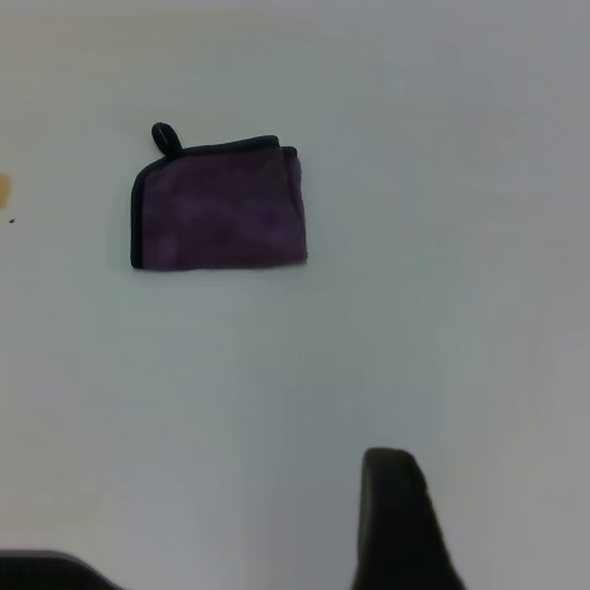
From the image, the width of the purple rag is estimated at 12.6 centimeters.
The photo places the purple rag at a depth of 57.5 centimeters.
